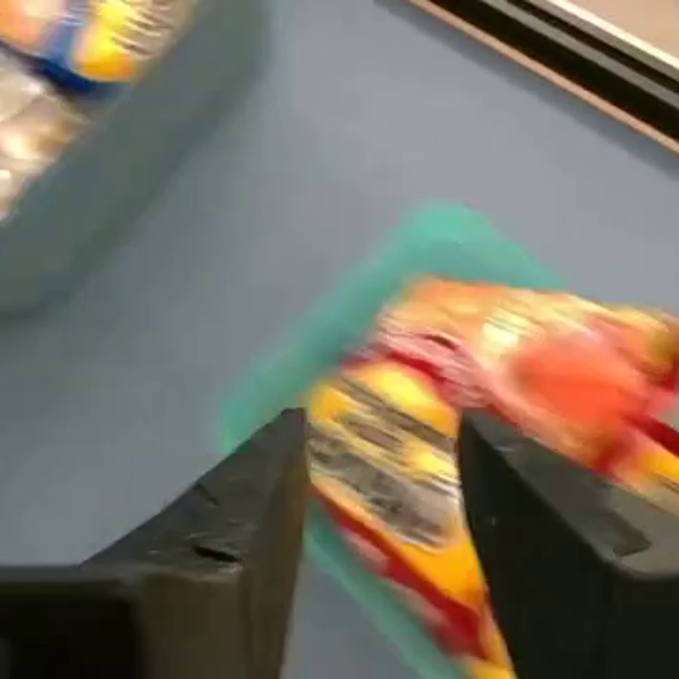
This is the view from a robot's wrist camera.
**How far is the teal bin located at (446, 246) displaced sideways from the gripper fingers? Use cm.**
Right 2.9 cm.

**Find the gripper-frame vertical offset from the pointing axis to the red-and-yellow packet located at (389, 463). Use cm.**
Down 4.4 cm.

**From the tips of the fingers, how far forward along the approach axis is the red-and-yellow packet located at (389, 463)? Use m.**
0.065 m.

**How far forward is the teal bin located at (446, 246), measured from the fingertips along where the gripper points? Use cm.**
13.8 cm.

